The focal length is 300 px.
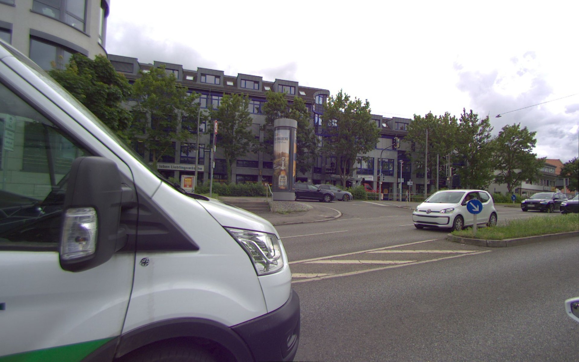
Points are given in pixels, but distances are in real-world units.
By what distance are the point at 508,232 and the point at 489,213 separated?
371cm

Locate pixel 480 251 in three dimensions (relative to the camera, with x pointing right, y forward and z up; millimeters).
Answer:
(4255, 6681, -1484)

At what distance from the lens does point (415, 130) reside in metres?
45.1

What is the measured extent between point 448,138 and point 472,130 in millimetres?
4797

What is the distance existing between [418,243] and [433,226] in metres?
4.19

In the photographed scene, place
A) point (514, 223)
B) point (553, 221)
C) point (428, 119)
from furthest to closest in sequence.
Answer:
point (428, 119), point (553, 221), point (514, 223)

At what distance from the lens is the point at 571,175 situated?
55.9 meters

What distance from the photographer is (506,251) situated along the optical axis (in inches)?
272

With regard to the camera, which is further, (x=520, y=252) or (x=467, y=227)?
(x=467, y=227)

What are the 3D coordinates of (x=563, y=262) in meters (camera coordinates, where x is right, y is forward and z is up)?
(5.42, 5.93, -1.52)

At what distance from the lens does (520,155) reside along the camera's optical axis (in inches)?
1902

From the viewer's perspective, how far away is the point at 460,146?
1829 inches

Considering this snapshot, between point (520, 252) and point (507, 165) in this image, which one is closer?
point (520, 252)

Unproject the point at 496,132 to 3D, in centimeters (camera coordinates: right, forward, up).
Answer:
(3577, 5187, 843)

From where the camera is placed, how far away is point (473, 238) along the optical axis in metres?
7.91

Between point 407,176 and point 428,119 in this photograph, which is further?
point 407,176

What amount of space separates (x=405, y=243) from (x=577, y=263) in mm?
3215

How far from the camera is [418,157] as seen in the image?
166 feet

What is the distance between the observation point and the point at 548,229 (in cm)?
927

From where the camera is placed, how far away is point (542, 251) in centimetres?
688

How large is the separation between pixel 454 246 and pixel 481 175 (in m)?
50.0

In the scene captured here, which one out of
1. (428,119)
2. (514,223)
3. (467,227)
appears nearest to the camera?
(467,227)

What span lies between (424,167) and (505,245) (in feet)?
134
